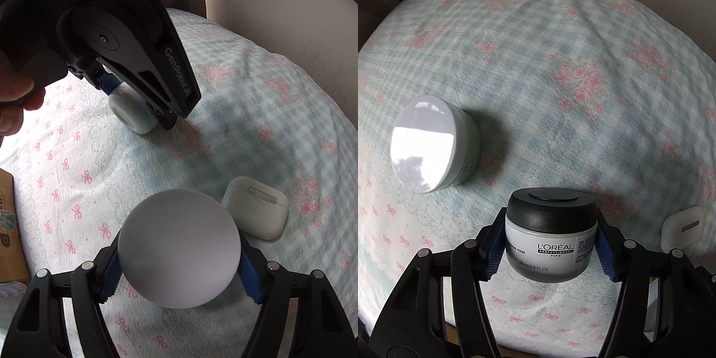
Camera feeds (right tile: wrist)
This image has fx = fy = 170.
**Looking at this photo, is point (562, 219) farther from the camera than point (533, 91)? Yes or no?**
No.

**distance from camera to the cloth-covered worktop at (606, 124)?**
The cloth-covered worktop at (606, 124) is at a depth of 12.1cm.

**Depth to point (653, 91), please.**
The estimated depth of point (653, 91) from the camera is 11.5cm.

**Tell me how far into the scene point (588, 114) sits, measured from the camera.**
Judging by eye, point (588, 114) is 12.1cm from the camera.

